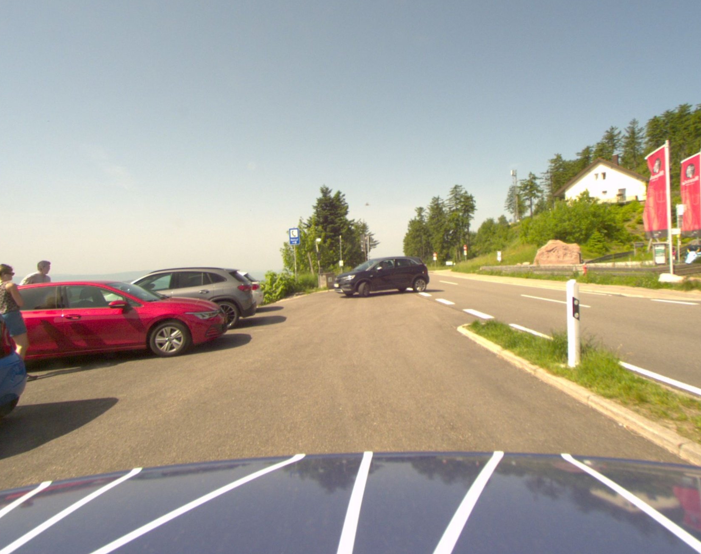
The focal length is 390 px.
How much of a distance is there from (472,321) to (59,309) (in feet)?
27.6

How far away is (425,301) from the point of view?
14281mm

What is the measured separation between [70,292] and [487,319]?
880 centimetres

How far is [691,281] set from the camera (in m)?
15.4

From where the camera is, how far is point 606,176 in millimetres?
54522

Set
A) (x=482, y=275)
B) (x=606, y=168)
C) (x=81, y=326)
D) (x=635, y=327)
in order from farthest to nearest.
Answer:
(x=606, y=168), (x=482, y=275), (x=635, y=327), (x=81, y=326)

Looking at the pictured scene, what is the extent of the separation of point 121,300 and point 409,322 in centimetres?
627

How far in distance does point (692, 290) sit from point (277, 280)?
689 inches

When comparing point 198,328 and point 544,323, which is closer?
point 198,328

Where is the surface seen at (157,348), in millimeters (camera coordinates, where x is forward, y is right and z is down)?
(6781, -3251, 1195)

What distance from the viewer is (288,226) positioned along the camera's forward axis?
21.0 m

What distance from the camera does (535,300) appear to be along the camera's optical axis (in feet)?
46.3

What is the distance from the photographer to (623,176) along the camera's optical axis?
2022 inches

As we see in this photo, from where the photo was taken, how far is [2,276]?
5969 mm

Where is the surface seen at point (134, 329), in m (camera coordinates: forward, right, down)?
(6.71, -3.60, 0.86)

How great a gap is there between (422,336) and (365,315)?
364 centimetres

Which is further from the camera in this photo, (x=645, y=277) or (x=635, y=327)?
(x=645, y=277)

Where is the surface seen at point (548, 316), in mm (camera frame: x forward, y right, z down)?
(9968, 5257, 1041)

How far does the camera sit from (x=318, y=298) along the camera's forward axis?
675 inches

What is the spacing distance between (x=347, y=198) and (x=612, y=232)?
43.2 meters

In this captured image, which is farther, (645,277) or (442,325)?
(645,277)

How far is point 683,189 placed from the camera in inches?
725

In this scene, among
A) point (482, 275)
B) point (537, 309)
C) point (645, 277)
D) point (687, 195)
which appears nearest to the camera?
point (537, 309)
